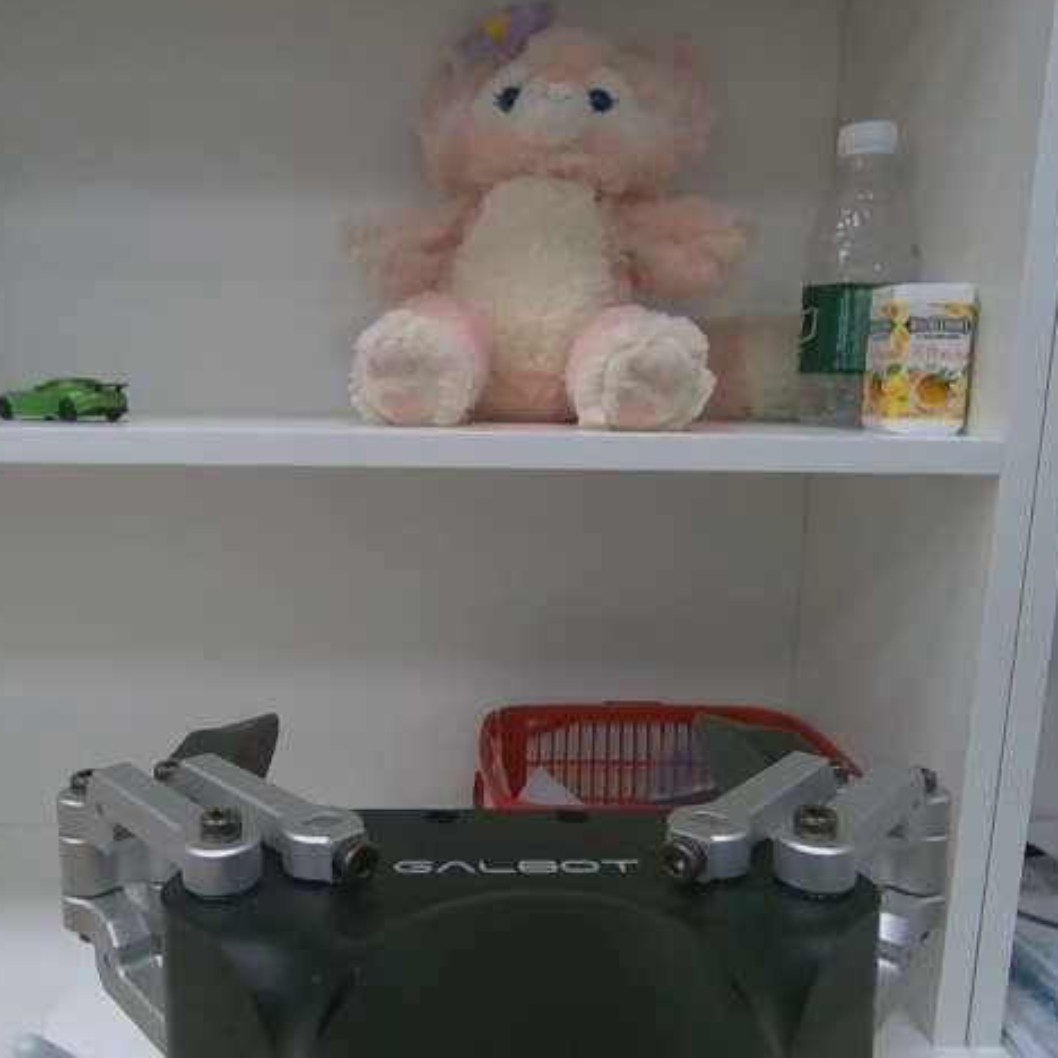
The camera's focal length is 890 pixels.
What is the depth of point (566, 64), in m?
0.538
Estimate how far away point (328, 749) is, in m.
0.724
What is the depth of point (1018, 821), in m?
0.480
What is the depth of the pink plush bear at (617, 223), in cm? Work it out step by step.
Actual size ≈ 21.1 cm
Edge pixels: (394, 219), (740, 226)
Apparent size = √((740 − 394)² + (226 − 219)²) = 346 px
Distance from the camera = focal length × actual size / apparent size = 890 × 21.1 / 346 = 54.3 cm
